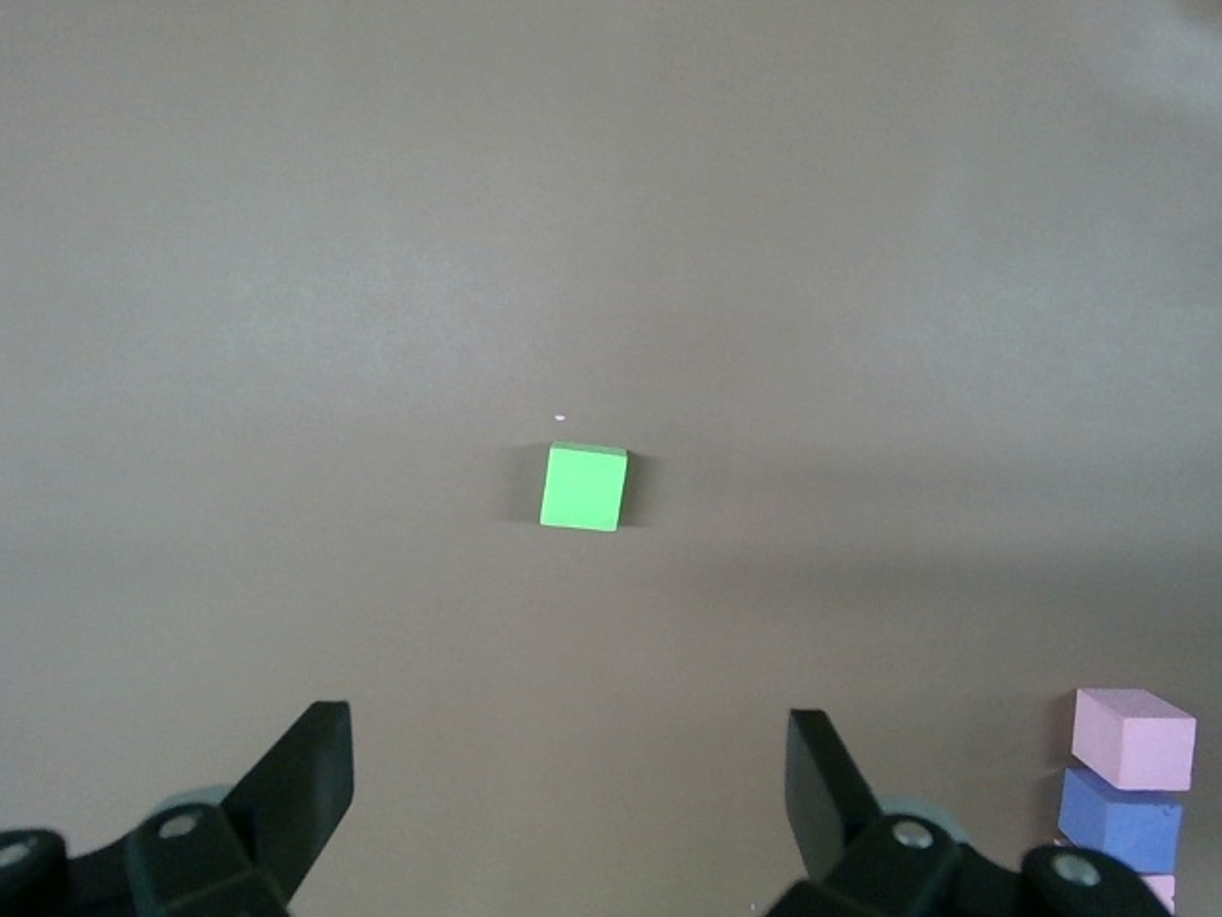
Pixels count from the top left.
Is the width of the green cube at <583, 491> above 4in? no
